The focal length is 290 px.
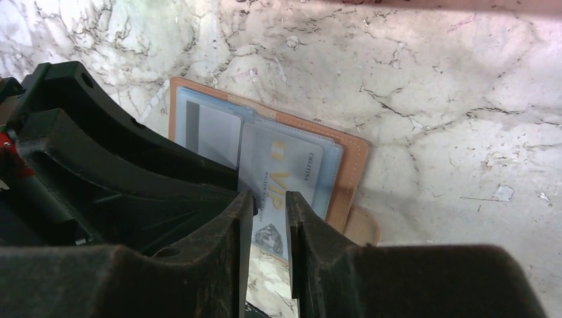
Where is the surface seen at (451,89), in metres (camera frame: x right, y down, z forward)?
(0.076, -0.032, 0.128)

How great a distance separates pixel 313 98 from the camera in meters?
0.166

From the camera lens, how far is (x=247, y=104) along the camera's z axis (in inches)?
7.54

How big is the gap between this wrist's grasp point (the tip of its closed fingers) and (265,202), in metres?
0.047

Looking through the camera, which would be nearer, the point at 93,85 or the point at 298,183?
the point at 93,85

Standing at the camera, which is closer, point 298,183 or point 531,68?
point 531,68

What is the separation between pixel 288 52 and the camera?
166 millimetres

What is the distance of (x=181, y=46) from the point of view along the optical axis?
8.28 inches

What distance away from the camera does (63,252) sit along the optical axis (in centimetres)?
3.4

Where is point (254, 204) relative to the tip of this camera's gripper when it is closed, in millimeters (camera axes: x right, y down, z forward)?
(-13, 12, 50)

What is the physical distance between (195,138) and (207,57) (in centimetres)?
5.8

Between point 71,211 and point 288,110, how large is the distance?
0.120 m

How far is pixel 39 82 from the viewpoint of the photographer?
121 mm

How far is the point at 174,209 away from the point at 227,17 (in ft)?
0.404

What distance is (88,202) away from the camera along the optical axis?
0.122 metres

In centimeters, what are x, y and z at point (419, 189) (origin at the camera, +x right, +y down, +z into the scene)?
(7.0, 1.5, 14.8)

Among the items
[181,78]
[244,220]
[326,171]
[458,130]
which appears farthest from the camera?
[181,78]

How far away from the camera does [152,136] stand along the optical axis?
16.4 centimetres

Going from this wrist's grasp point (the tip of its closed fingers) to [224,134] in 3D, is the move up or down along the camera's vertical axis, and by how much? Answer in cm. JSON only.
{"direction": "up", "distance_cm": 3.7}

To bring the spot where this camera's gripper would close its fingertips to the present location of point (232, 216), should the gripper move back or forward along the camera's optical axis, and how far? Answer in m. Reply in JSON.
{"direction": "back", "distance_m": 0.046}

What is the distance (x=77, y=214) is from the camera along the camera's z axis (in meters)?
0.117

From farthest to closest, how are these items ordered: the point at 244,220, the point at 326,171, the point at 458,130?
the point at 326,171
the point at 458,130
the point at 244,220

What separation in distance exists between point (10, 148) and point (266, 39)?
131mm

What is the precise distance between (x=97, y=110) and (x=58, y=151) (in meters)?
0.048

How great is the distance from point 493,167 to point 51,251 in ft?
0.507

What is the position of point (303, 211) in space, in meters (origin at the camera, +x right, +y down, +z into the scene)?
(0.008, 0.019, 0.111)
